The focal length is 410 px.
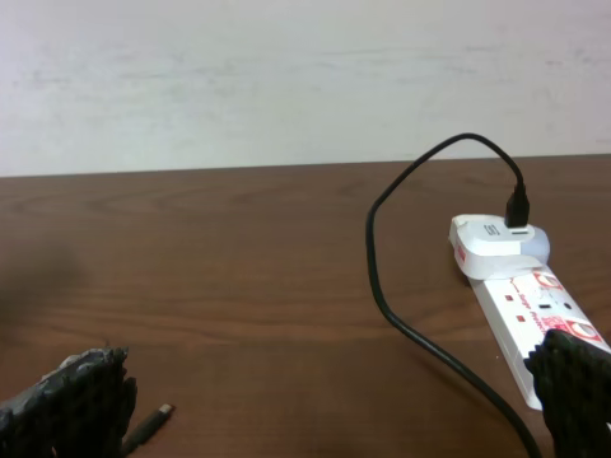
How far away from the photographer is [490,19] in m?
0.493

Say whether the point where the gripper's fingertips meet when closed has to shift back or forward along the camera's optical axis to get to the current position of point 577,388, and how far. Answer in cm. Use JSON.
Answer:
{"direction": "back", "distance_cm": 2.0}

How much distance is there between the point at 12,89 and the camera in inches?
22.99

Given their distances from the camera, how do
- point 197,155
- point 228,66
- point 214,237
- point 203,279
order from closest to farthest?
1. point 203,279
2. point 214,237
3. point 228,66
4. point 197,155

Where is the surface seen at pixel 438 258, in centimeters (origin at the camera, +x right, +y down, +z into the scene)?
(12.8, 2.9, 39.3)

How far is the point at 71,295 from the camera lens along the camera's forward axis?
1.278 feet

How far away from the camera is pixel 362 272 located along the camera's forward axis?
0.385 meters

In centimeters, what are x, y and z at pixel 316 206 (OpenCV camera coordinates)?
(1.4, -2.7, 50.0)

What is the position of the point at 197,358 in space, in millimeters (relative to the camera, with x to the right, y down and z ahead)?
(-81, 97, 313)

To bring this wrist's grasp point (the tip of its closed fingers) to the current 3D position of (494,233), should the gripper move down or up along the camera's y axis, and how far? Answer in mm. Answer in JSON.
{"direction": "up", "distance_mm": 31}

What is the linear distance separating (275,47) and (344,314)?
365 millimetres

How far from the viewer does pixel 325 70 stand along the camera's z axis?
0.539m

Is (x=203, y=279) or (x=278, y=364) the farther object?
(x=203, y=279)

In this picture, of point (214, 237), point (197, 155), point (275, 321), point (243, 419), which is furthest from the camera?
point (197, 155)

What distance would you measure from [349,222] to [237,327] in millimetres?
187

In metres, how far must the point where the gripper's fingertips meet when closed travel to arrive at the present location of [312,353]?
0.220

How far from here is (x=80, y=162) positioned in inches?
25.02

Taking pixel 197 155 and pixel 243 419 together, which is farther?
pixel 197 155

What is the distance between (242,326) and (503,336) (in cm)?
19.7

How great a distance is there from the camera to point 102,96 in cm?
57.9

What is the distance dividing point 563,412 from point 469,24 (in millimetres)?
531

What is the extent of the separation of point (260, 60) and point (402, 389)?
439 millimetres

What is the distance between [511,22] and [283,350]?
473mm

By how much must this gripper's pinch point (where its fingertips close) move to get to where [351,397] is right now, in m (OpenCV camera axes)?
(0.029, 0.077, 0.178)

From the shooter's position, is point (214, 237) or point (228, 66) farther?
point (228, 66)

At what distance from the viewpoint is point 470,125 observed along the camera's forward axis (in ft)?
1.842

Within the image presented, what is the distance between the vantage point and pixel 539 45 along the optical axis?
19.82 inches
